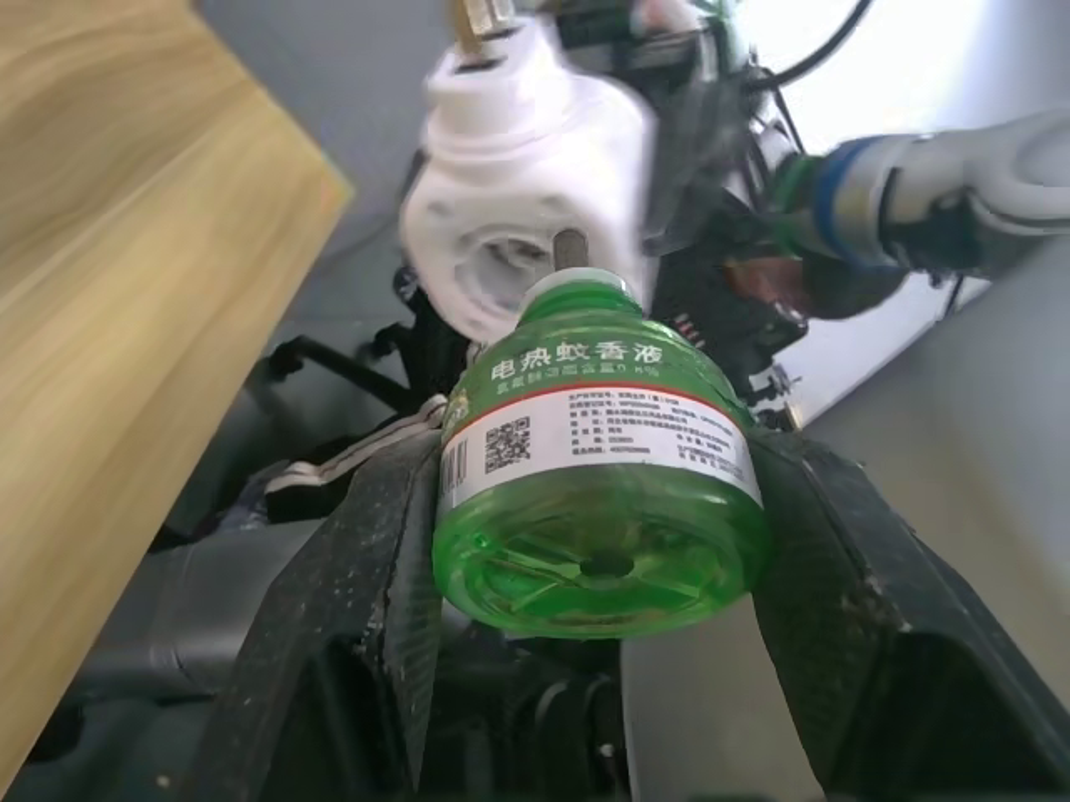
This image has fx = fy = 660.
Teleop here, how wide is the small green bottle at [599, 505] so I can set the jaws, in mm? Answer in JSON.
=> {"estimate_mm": 36}
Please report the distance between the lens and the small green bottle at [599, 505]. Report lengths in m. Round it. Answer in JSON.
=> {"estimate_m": 0.07}
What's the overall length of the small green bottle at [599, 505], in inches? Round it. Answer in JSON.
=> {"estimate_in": 2}
